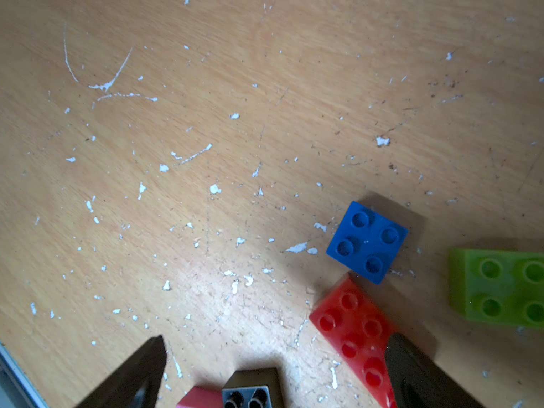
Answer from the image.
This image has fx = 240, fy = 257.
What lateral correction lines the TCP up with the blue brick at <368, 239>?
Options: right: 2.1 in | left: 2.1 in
right: 2.1 in
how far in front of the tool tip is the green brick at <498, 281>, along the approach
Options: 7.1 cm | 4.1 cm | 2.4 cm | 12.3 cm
2.4 cm
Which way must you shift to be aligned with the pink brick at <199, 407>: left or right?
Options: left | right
left
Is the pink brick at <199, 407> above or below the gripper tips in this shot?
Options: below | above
below
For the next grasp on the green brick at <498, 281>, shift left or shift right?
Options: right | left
right
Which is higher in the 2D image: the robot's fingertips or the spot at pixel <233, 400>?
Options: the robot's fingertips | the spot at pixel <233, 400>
the robot's fingertips
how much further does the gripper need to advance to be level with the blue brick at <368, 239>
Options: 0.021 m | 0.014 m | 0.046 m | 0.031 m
0.046 m
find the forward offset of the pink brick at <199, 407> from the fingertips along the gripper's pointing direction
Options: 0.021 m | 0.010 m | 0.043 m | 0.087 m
0.021 m
